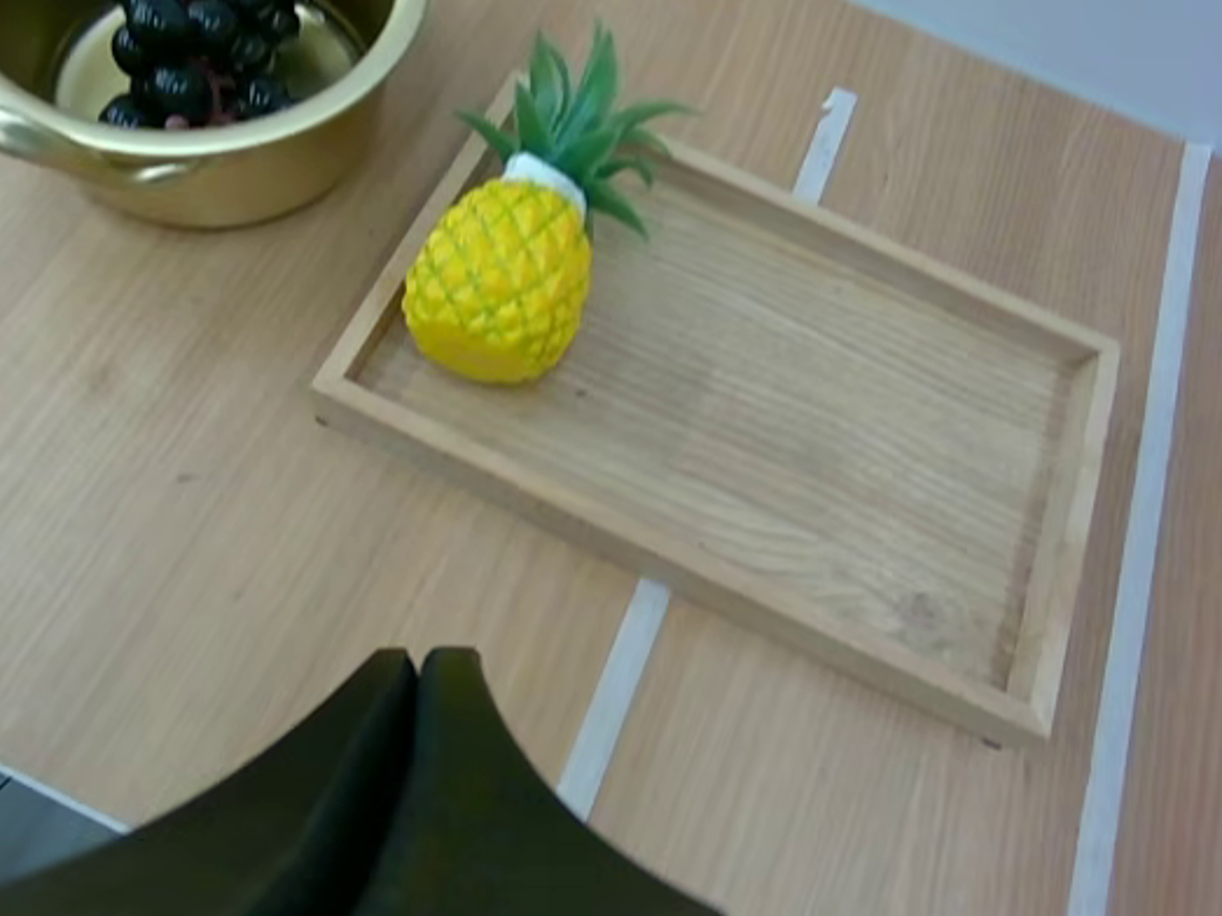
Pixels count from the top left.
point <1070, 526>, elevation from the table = 2.4 cm
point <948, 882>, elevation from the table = 0.0 cm
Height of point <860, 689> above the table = 0.0 cm
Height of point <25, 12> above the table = 3.3 cm
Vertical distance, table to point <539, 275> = 6.5 cm
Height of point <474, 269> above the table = 6.5 cm
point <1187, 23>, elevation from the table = 4.8 cm
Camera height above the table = 30.2 cm
